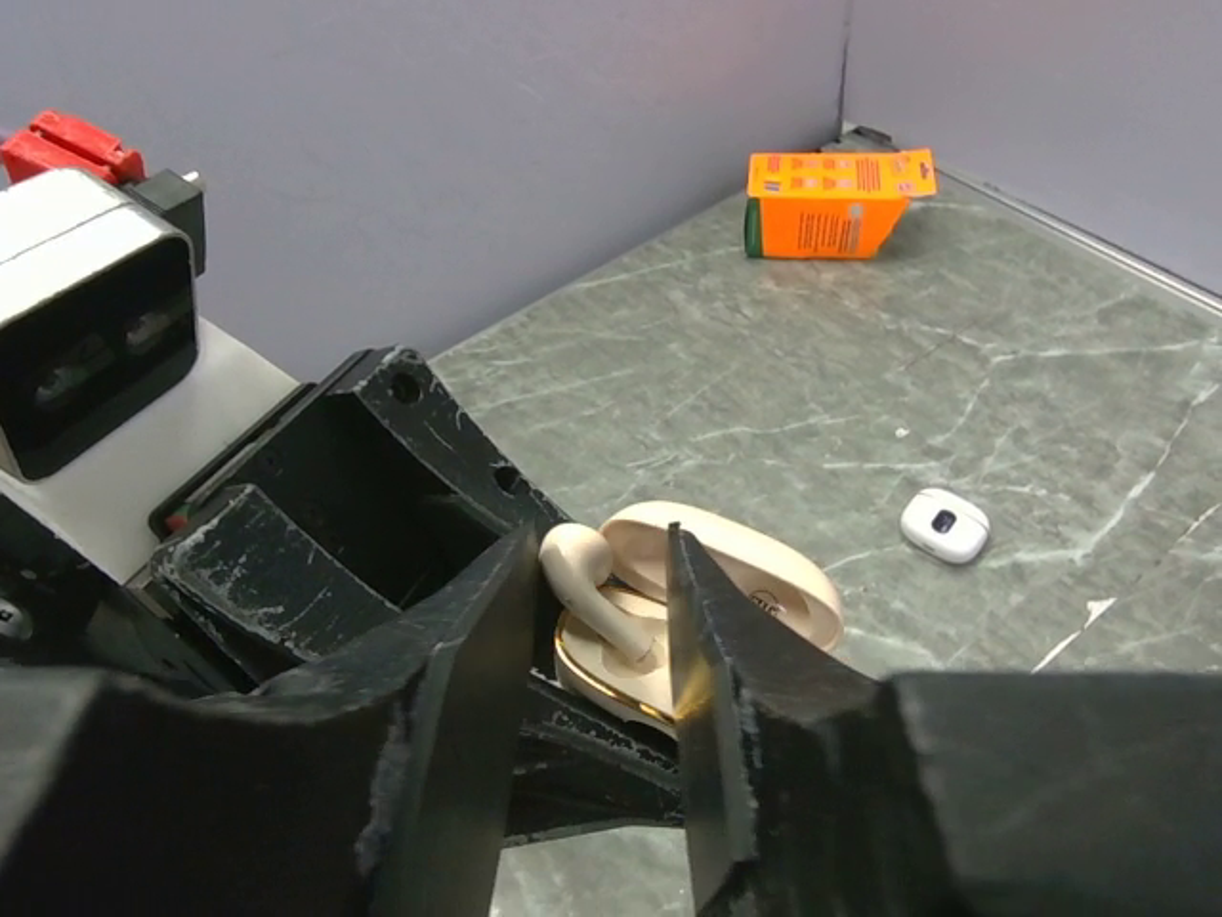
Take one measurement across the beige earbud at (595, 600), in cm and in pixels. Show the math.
Actual size ≈ 2.9 cm
Opposite edges: (561, 524), (616, 648)
Size in pixels = √((616 - 561)² + (648 - 524)²) = 136 px
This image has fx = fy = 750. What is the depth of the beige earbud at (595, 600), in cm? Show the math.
Distance = focal length × actual size / size in pixels = 750 × 2.9 / 136 = 16.0 cm
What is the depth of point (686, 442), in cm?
59.5
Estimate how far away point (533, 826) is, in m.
0.17
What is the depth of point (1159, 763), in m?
0.03
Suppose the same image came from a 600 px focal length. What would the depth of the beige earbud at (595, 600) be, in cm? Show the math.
Distance = focal length × actual size / size in pixels = 600 × 2.9 / 136 = 12.8 cm
